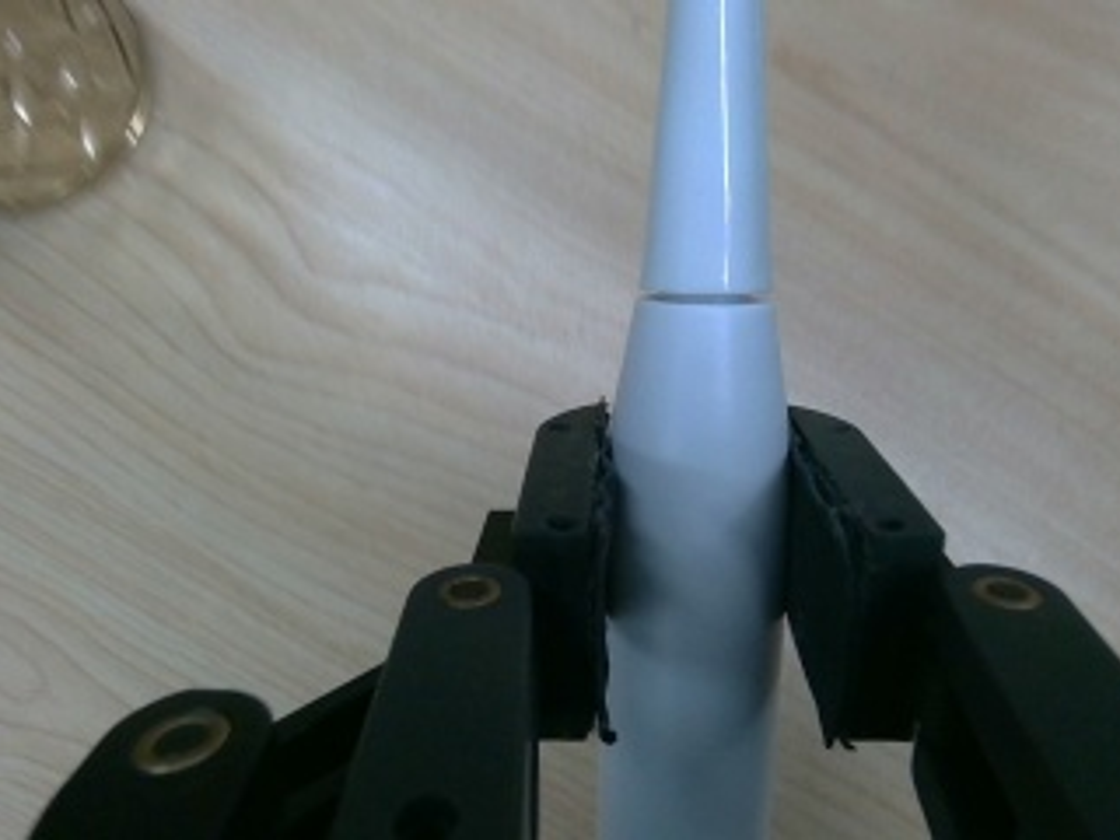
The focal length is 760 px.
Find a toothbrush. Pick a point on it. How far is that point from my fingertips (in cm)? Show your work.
Where the fingertips would meet: pixel (685, 463), depth ≈ 11.2 cm
Toothbrush: pixel (701, 393), depth ≈ 8.6 cm
Ahead = object depth − fingertip depth = 8.6 − 11.2 = -2.6 cm
Right of the fingertips ≈ 0.0 cm
Down from the fingertips ≈ -0.9 cm
Total distance = √(ahead² + right² + down²) = √((-2.6)² + 0.0² + (-0.9)²) = 2.8 cm
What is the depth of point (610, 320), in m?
0.18
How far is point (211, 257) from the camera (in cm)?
18.9
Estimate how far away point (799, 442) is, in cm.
9.5
